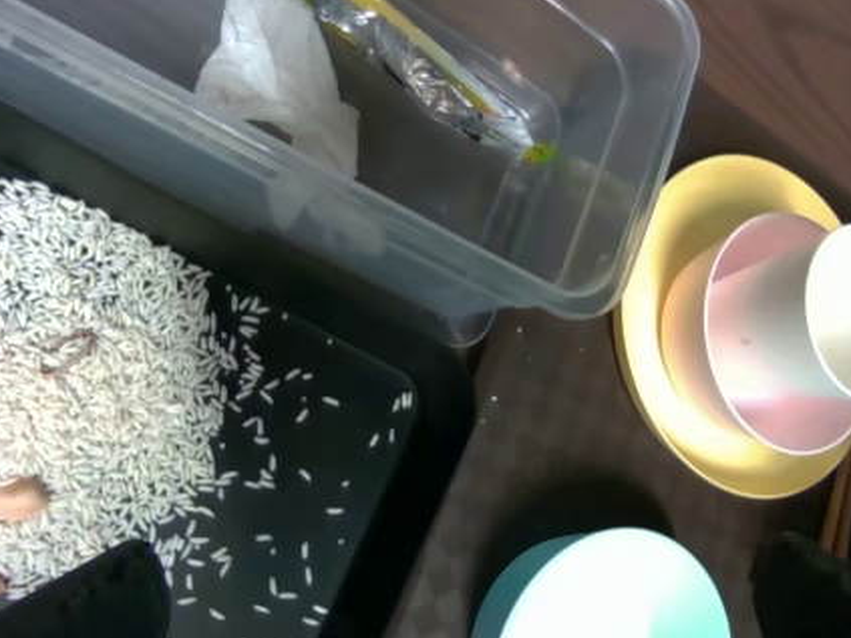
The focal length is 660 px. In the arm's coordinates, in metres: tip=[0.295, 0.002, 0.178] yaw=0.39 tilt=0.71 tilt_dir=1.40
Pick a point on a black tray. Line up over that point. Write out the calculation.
Black tray: pixel (326, 333)
Going straight down, the gripper lands at: (262, 479)
Offset right in the image ≈ 0.024 m
Offset up in the image ≈ 0.060 m
Image right, in the arm's axes = (cos(yaw), sin(yaw)) = (cos(0.39), sin(0.39)) = (0.925, 0.380)
Image up, in the arm's axes = (-sin(yaw), cos(yaw)) = (-0.380, 0.925)
Move = offset right · image right + offset up · image up = 0.024 · (0.925, 0.380) + 0.060 · (-0.380, 0.925) = (-0.001, 0.065) m
Goal = tip + move = (0.295, 0.002) + (-0.001, 0.065) = (0.294, 0.067) m
Distance to move = √((-0.001)² + 0.065²) = 0.065 m
Lined up before moving (within 0.02 m)? 0.065 ≥ 0.02, so no
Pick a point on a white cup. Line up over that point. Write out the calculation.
White cup: pixel (819, 310)
Going straight down, the gripper lands at: (262, 479)
Offset right in the image ≈ 0.228 m
Offset up in the image ≈ 0.074 m
Image right, in the arm's axes = (cos(yaw), sin(yaw)) = (cos(0.39), sin(0.39)) = (0.925, 0.380)
Image up, in the arm's axes = (-sin(yaw), cos(yaw)) = (-0.380, 0.925)
Move = offset right · image right + offset up · image up = 0.228 · (0.925, 0.380) + 0.074 · (-0.380, 0.925) = (0.183, 0.155) m
Goal = tip + move = (0.295, 0.002) + (0.183, 0.155) = (0.478, 0.157) m
Distance to move = √(0.183² + 0.155²) = 0.240 m
Lined up before moving (within 0.02 m)? 0.240 ≥ 0.02, so no
